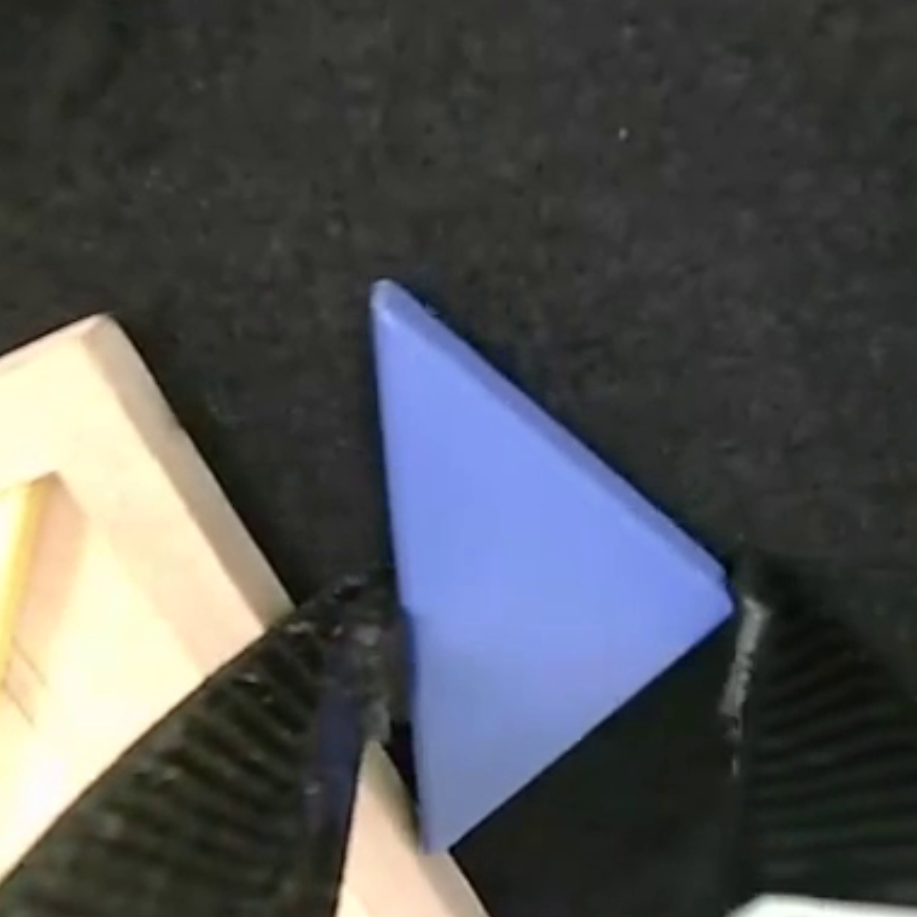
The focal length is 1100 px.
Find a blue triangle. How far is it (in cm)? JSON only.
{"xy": [555, 591], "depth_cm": 11.6}
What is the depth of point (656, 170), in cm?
10.4
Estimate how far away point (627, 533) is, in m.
0.114
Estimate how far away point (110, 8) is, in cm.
9.6
